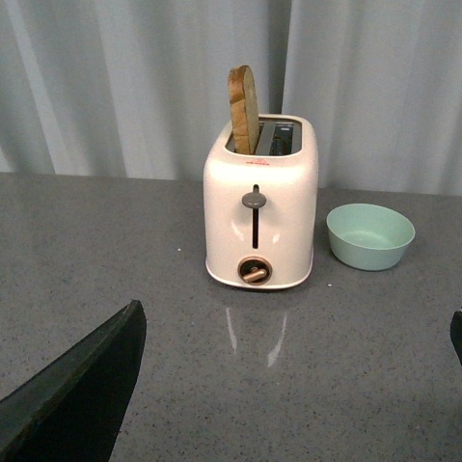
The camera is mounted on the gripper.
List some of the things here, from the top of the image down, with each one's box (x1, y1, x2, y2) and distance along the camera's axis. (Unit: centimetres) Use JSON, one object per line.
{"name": "bread slice", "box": [228, 66, 259, 154], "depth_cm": 42.4}
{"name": "white toaster", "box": [204, 115, 318, 290], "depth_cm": 39.7}
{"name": "light green bowl", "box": [327, 204, 416, 271], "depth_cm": 57.9}

